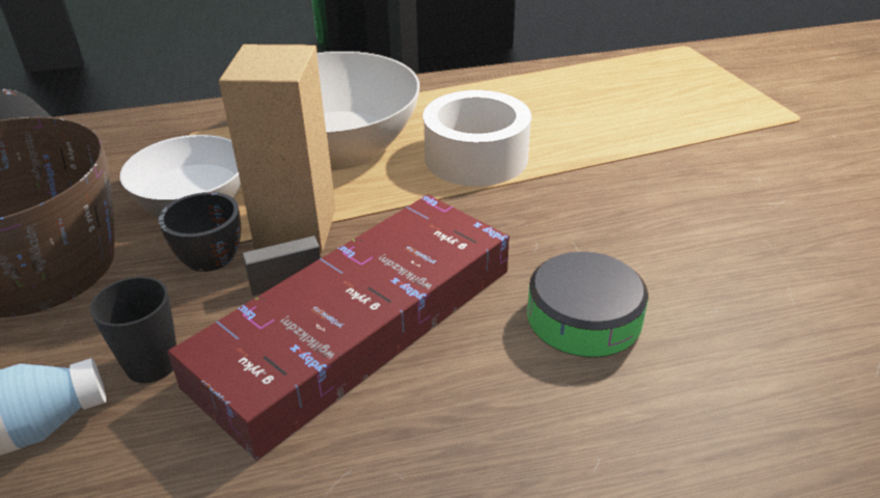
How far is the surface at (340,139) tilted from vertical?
Approximately 15 degrees

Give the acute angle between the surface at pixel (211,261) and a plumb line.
Approximately 20 degrees

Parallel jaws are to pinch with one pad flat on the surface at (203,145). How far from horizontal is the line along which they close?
Approximately 17 degrees

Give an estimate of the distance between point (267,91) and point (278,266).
Approximately 13.3 cm

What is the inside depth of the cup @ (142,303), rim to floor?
Approximately 5.3 cm

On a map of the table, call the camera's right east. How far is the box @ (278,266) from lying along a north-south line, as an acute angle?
Approximately 69 degrees

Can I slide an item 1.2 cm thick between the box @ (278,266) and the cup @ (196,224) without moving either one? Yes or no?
Yes

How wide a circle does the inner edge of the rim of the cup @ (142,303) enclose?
Approximately 4.5 cm

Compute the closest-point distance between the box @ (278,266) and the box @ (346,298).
Approximately 1.8 cm

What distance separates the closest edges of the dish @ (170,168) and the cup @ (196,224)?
Approximately 1.7 cm

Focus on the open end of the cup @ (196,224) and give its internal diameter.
Approximately 5.5 cm

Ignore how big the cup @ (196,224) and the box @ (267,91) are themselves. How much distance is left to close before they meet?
Approximately 0.5 cm

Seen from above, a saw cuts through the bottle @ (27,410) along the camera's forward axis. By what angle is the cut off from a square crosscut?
Approximately 26 degrees

